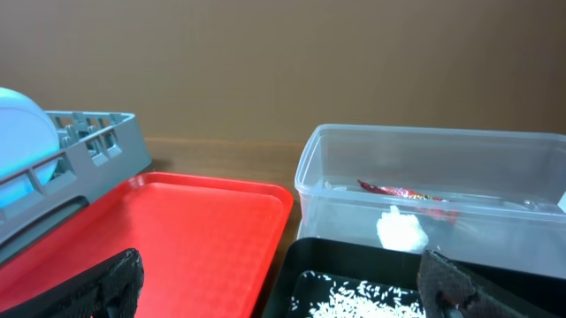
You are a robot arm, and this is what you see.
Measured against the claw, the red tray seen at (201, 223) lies left.
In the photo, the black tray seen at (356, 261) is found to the right of the gripper.
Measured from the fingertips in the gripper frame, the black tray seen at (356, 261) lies 7.9 cm right, 15.0 cm down and 15.5 cm forward.
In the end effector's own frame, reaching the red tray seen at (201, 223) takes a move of 11.1 cm left, 17.6 cm down and 25.1 cm forward.
